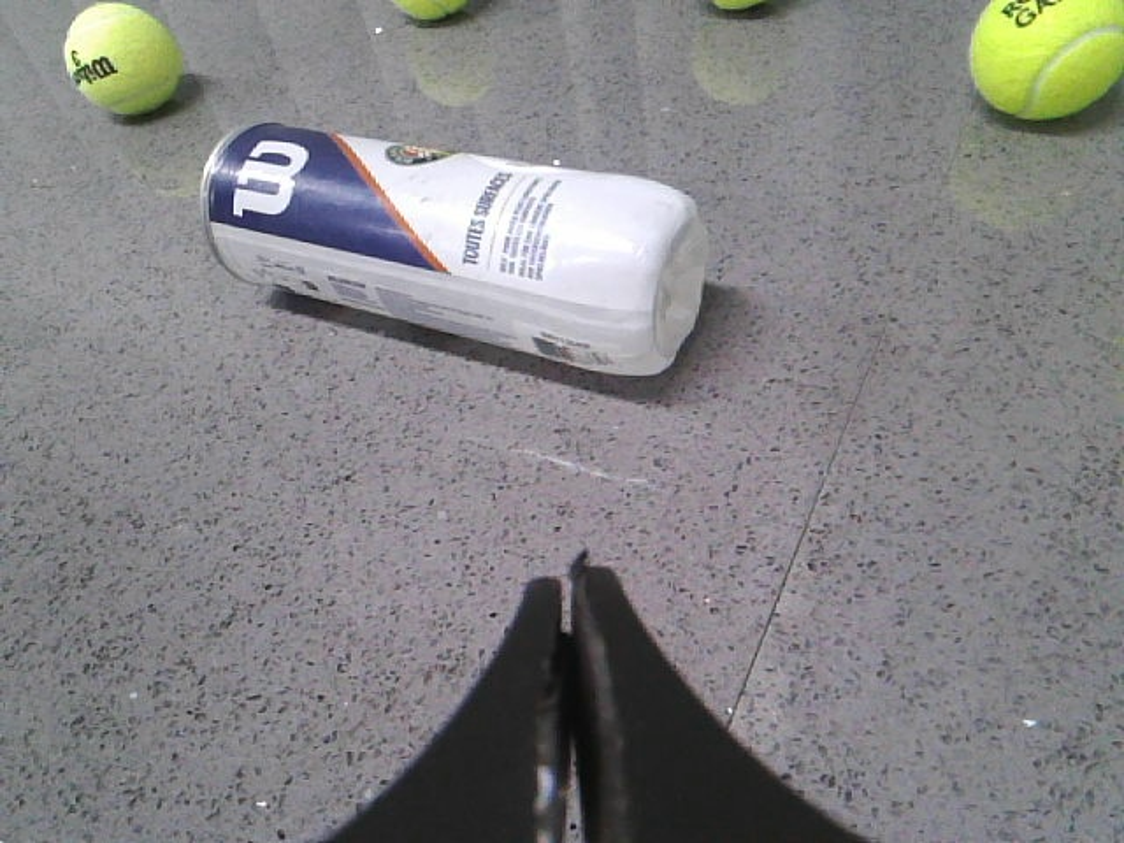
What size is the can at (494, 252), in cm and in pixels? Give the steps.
Actual size ≈ 21.4 cm
Edge pixels: (202, 204), (700, 287)
Size in the image = √((700 − 202)² + (287 − 204)²) = 505 px
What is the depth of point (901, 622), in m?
0.260
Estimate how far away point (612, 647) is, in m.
0.091
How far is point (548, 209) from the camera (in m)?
0.309
